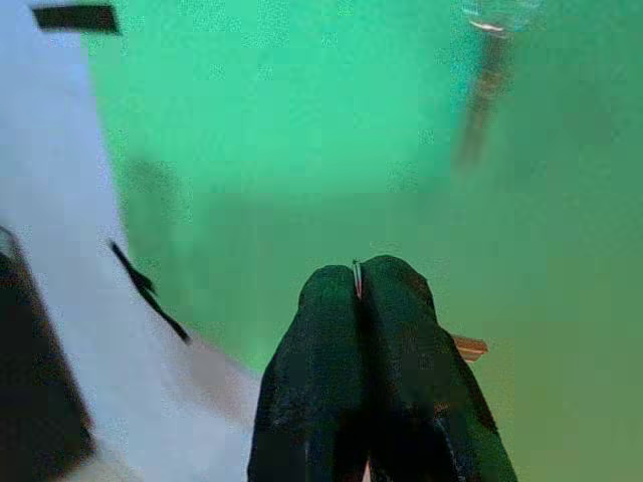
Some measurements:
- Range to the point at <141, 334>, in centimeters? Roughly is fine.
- About 40 centimeters.
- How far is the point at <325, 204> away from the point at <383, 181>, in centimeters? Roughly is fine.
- About 4 centimeters.
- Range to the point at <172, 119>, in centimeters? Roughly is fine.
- About 25 centimeters.
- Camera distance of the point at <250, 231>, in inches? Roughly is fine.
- About 10 inches.
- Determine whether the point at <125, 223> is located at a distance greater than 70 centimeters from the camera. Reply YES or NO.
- NO.
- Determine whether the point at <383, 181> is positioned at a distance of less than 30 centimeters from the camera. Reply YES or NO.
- YES.
